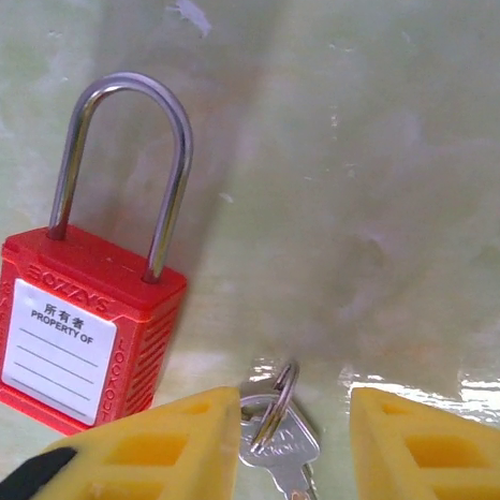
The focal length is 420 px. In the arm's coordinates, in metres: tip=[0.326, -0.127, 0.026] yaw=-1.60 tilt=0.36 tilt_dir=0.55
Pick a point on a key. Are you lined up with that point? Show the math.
Key: pixel (285, 456)
Where the gripper would land: (304, 357)
Gap right in the picture ≈ -0.005 m
Gap up in the picture ≈ -0.030 m
Picture right, in the arm's axes = (cos(yaw), sin(yaw)) = (cos(-1.60), sin(-1.60)) = (-0.029, -1.000)
Picture up, in the arm's axes = (-sin(yaw), cos(yaw)) = (1.000, -0.029)
Move = gap right · picture right + gap up · picture up = -0.005 · (-0.029, -1.000) + (-0.030) · (1.000, -0.029) = (-0.030, 0.006) m
New position = tip + move = (0.326, -0.127) + (-0.030, 0.006) = (0.296, -0.121) m
Distance to move = √((-0.030)² + 0.006²) = 0.031 m
Lined up (within 0.02 m)? 0.031 ≥ 0.02, so no
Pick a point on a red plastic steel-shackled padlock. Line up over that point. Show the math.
Red plastic steel-shackled padlock: pixel (86, 314)
Where the gripper would land: (304, 357)
Gap right in the picture ≈ -0.046 m
Gap up in the picture ≈ 0.015 m
Picture right, in the arm's axes = (cos(yaw), sin(yaw)) = (cos(-1.60), sin(-1.60)) = (-0.029, -1.000)
Picture up, in the arm's axes = (-sin(yaw), cos(yaw)) = (1.000, -0.029)
Move = gap right · picture right + gap up · picture up = -0.046 · (-0.029, -1.000) + 0.015 · (1.000, -0.029) = (0.016, 0.046) m
New position = tip + move = (0.326, -0.127) + (0.016, 0.046) = (0.342, -0.081) m
Distance to move = √(0.016² + 0.046²) = 0.049 m
Already lined up (within 0.02 m)? 0.049 ≥ 0.02, so no
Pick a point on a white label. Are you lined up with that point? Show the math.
White label: pixel (59, 346)
Where the gripper would land: (304, 357)
Gap right in the picture ≈ -0.055 m
Gap up in the picture ≈ 0.006 m
Picture right, in the arm's axes = (cos(yaw), sin(yaw)) = (cos(-1.60), sin(-1.60)) = (-0.029, -1.000)
Picture up, in the arm's axes = (-sin(yaw), cos(yaw)) = (1.000, -0.029)
Move = gap right · picture right + gap up · picture up = -0.055 · (-0.029, -1.000) + 0.006 · (1.000, -0.029) = (0.008, 0.055) m
New position = tip + move = (0.326, -0.127) + (0.008, 0.055) = (0.334, -0.072) m
Distance to move = √(0.008² + 0.055²) = 0.056 m
Lined up (within 0.02 m)? 0.056 ≥ 0.02, so no
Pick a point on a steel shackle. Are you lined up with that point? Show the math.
Steel shackle: pixel (114, 83)
Where the gripper would land: (304, 357)
Gap right in the picture ≈ -0.042 m
Gap up in the picture ≈ 0.066 m
Picture right, in the arm's axes = (cos(yaw), sin(yaw)) = (cos(-1.60), sin(-1.60)) = (-0.029, -1.000)
Picture up, in the arm's axes = (-sin(yaw), cos(yaw)) = (1.000, -0.029)
Move = gap right · picture right + gap up · picture up = -0.042 · (-0.029, -1.000) + 0.066 · (1.000, -0.029) = (0.067, 0.040) m
New position = tip + move = (0.326, -0.127) + (0.067, 0.040) = (0.393, -0.087) m
Distance to move = √(0.067² + 0.040²) = 0.078 m
Lined up (within 0.02 m)? 0.078 ≥ 0.02, so no
